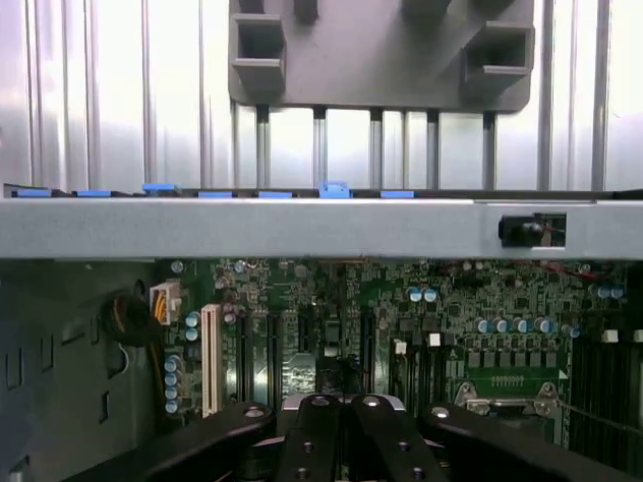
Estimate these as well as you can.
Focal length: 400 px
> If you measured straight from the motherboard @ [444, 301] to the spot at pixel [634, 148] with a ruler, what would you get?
0.178 meters
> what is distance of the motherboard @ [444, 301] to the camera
0.266 meters
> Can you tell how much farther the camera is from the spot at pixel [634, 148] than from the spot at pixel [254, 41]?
0.038 meters
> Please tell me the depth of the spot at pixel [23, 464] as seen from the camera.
0.149 meters
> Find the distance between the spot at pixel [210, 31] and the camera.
0.275 meters
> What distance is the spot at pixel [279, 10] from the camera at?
0.270 meters
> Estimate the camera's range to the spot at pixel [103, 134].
0.274 meters
